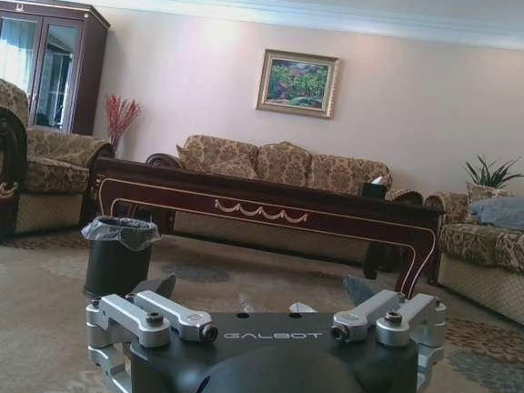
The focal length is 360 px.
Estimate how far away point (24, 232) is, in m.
1.93
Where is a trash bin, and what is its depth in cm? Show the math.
Position in the image: (118, 261)
Edges: (89, 257), (150, 256)
Size in the image = √((150 − 89)² + (257 − 256)²) = 61 px
Physical size ≈ 20.5 cm
Distance = focal length × physical size / size in the image = 360 × 20.5 / 61 = 121.0 cm
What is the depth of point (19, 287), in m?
1.22
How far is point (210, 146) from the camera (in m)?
3.59
